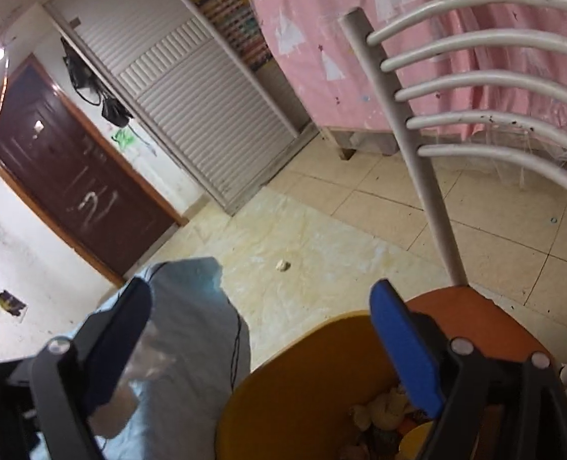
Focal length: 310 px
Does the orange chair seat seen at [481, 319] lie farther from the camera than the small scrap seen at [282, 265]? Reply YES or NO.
NO
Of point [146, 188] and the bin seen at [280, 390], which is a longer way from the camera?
point [146, 188]
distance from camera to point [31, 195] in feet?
6.4 feet
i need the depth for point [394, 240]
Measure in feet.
3.8 feet
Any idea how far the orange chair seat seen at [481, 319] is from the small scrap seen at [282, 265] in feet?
3.7 feet
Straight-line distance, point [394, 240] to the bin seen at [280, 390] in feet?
3.1 feet
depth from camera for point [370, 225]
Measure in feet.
4.2 feet
